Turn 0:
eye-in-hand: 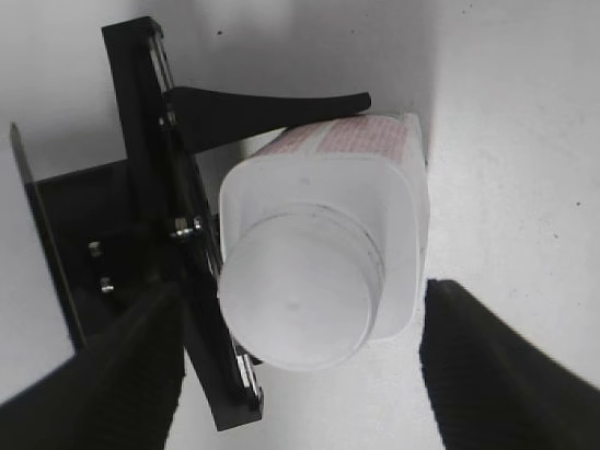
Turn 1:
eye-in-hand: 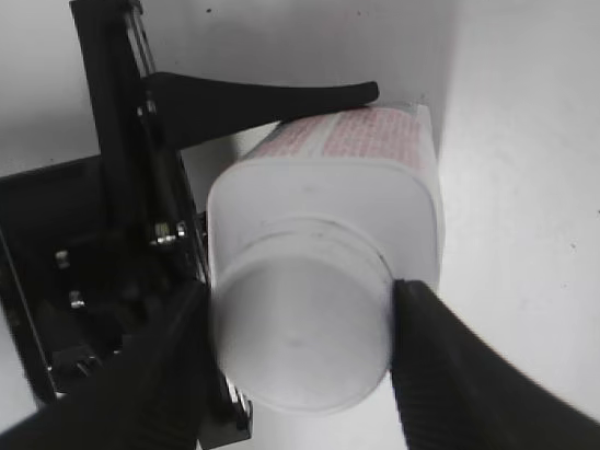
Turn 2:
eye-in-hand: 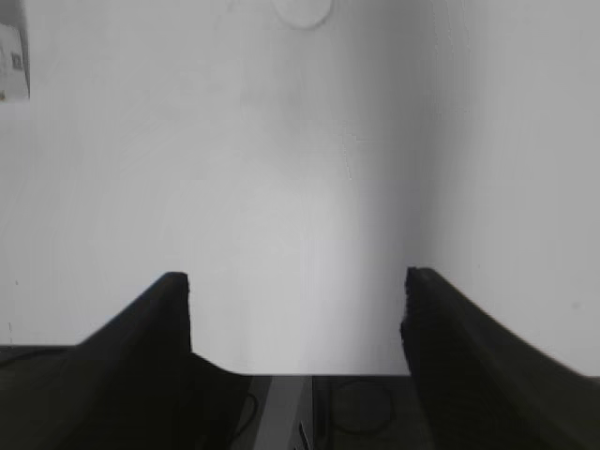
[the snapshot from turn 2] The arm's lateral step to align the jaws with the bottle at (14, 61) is 197 mm to the left.
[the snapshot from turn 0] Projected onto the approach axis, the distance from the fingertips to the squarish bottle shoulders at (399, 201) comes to 30 mm.
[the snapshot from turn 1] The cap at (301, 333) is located 16 mm from the end effector's fingertips.
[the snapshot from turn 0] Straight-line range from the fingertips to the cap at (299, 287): 8 mm.
